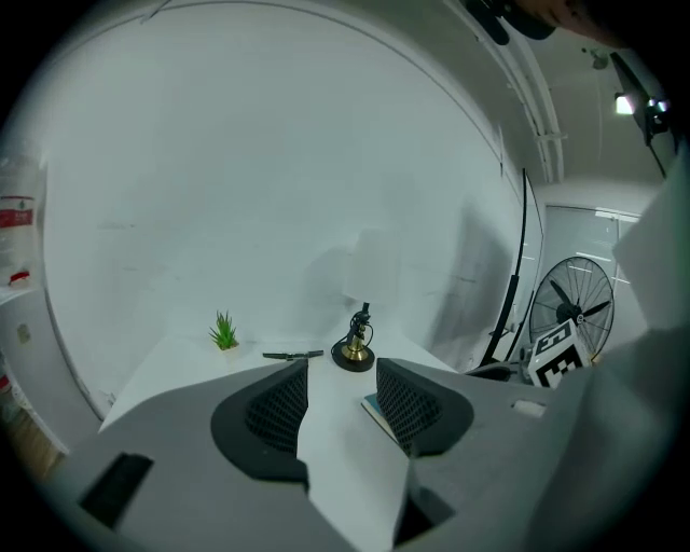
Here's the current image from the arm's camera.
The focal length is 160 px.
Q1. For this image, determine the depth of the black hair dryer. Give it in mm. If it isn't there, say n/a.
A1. n/a

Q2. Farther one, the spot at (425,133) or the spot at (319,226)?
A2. The spot at (425,133).

